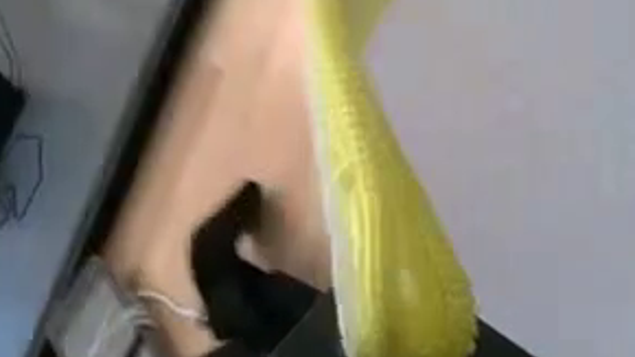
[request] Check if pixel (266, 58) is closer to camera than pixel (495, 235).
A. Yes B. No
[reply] B
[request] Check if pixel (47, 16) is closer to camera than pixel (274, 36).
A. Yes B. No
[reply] B
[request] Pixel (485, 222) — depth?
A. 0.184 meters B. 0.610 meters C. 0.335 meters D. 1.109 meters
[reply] C
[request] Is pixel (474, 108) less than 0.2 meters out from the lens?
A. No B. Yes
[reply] A
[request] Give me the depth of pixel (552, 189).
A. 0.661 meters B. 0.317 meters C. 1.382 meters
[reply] B
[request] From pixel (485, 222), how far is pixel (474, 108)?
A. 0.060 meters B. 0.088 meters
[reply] A
